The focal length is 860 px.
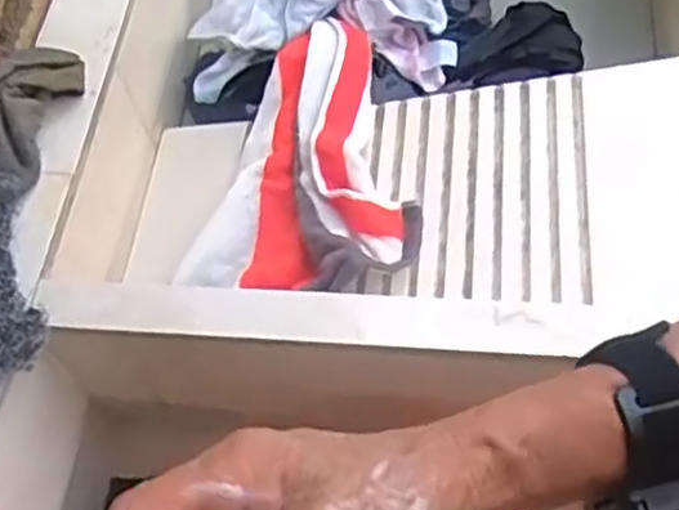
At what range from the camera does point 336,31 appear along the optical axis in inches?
30.59

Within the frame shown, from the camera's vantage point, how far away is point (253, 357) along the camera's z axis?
0.55m

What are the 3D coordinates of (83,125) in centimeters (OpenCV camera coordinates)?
(-19.3, -9.7, 63.9)

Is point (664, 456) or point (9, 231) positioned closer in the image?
point (664, 456)

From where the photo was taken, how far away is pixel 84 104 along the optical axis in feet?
2.12

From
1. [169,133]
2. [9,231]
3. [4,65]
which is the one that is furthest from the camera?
[169,133]

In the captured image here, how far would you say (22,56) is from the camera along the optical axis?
2.103 feet

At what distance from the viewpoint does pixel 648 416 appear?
30.3 cm

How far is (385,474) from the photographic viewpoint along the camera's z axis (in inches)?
10.73

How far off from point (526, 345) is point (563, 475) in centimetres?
21.5

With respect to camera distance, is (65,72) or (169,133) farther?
(169,133)

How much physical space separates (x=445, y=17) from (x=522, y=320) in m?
0.37

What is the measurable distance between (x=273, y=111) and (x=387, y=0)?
6.16 inches

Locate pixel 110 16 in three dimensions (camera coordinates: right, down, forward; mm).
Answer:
(-187, -195, 693)

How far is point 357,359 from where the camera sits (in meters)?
0.53

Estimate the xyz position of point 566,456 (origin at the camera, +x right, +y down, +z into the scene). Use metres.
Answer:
(0.078, 0.069, 0.296)

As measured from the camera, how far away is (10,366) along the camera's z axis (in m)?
0.51

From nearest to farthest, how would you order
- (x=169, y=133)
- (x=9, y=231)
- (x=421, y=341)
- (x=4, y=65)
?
(x=421, y=341) < (x=9, y=231) < (x=4, y=65) < (x=169, y=133)

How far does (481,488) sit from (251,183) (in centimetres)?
44.4

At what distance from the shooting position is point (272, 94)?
0.74 meters

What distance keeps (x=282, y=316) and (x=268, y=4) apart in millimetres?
380

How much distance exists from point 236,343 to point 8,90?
0.841 ft

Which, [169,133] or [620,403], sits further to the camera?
[169,133]
